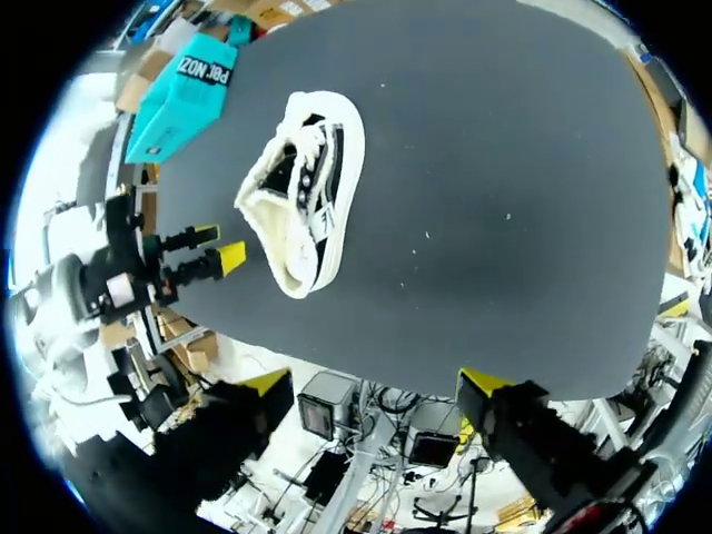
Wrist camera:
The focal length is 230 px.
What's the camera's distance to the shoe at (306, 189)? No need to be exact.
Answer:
The camera is 21 cm from the shoe at (306, 189).
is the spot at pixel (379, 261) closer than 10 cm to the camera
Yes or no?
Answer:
no
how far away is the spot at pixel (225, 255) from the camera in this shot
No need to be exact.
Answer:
The camera is 21 cm from the spot at pixel (225, 255).
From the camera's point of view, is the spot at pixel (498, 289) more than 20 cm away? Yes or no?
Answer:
yes
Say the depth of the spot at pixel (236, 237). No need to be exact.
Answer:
Around 35 cm.
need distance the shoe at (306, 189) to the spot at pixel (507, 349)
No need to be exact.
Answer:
30 cm
